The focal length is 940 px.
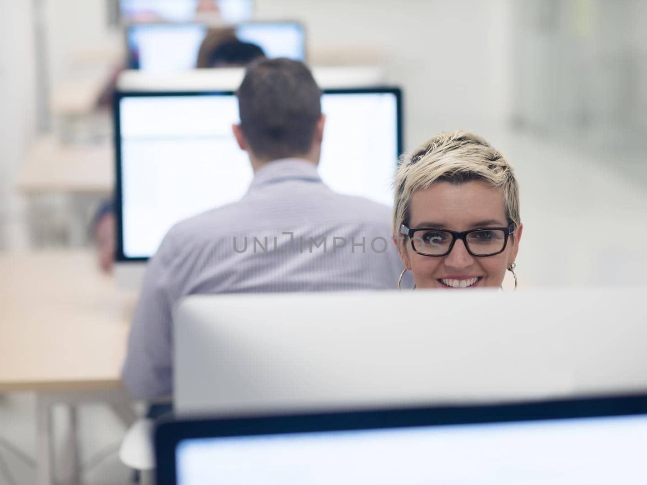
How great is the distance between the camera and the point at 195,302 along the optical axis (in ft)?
2.42

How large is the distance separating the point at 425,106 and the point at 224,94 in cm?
718

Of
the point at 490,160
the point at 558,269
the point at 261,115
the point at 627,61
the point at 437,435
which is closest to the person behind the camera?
the point at 437,435

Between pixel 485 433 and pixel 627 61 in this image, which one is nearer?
pixel 485 433

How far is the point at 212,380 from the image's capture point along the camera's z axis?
0.70 m

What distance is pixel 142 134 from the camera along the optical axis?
202 centimetres

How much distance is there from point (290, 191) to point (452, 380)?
0.99 metres

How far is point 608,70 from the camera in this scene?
6.92 metres

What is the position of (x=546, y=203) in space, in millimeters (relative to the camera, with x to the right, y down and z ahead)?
(1391, -242, 5825)

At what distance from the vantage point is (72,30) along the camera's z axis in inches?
322

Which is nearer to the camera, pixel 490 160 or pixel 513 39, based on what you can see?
pixel 490 160

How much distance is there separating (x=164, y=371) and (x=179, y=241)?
24 cm

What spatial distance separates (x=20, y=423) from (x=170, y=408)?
131cm

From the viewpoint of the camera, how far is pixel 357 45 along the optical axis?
8731 mm

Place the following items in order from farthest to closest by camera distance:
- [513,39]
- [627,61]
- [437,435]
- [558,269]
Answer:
1. [513,39]
2. [627,61]
3. [558,269]
4. [437,435]

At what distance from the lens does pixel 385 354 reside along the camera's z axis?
2.34 feet

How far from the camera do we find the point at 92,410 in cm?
306

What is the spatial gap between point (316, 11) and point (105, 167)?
5347mm

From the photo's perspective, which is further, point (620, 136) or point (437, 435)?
point (620, 136)

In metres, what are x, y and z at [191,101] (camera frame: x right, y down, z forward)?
(-0.28, -0.30, 2.02)

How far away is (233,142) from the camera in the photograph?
2.02 meters

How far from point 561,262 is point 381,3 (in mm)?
4814

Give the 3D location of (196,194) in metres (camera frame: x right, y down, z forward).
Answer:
(-0.28, -0.11, 2.05)
